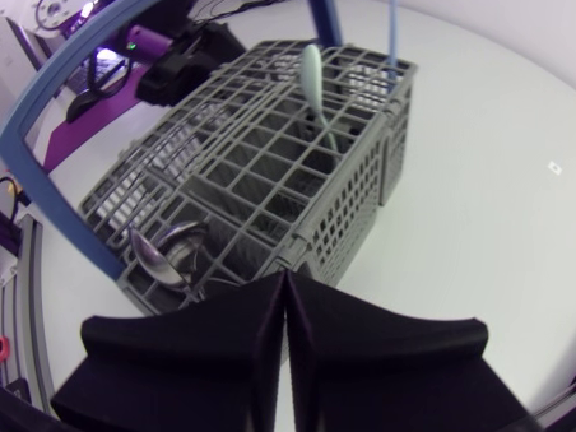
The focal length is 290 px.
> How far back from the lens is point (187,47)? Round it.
~0.23 metres
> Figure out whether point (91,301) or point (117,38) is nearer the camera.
point (117,38)
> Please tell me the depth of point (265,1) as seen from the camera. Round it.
~0.69 metres
